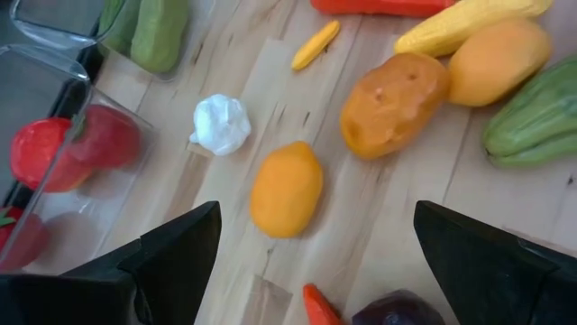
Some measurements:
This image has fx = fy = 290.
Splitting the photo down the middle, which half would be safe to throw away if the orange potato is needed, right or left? Left
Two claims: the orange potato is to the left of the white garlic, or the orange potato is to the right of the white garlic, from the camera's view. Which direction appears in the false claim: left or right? Left
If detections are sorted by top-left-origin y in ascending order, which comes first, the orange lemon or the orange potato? The orange potato
